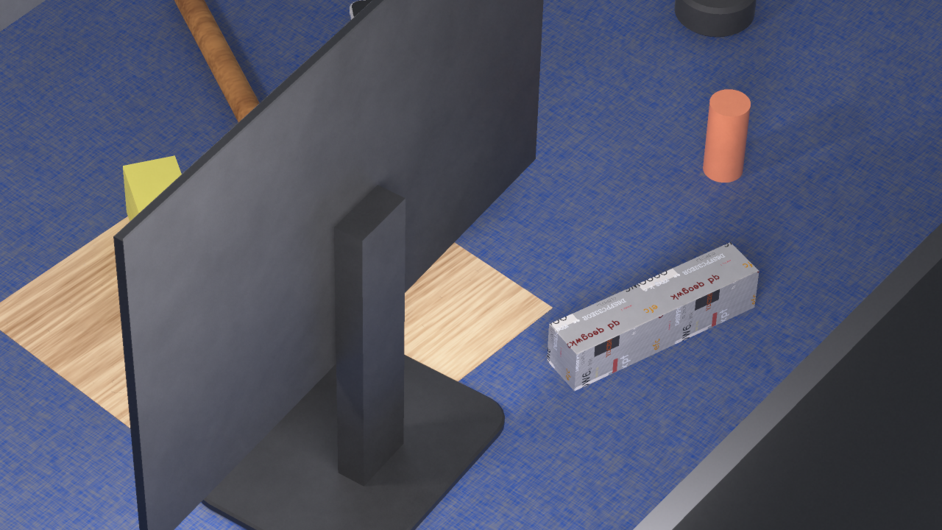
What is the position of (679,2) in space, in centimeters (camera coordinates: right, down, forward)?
(19.3, -24.2, 275.3)

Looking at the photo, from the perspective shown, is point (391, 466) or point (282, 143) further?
point (391, 466)

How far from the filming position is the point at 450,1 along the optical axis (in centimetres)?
217.7

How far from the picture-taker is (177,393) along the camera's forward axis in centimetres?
206.6

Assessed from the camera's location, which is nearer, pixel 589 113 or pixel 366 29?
pixel 366 29

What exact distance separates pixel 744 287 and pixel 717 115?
172 mm

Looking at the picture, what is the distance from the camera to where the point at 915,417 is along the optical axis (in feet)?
7.541

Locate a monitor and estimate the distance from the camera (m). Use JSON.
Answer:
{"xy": [324, 277], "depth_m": 2.190}

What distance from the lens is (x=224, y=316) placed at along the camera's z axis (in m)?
2.079

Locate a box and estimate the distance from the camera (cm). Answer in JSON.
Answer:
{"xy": [651, 316], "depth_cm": 243.7}

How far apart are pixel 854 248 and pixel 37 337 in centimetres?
69.9

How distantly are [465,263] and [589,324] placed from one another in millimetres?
159

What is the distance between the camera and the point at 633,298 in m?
2.451

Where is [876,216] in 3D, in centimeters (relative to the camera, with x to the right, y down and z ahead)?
(35.3, -4.2, 259.1)

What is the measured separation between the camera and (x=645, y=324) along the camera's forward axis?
7.986ft

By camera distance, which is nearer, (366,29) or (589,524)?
(366,29)

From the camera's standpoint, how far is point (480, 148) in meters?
2.333

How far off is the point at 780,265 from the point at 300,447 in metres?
0.459

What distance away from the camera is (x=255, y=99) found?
2649mm
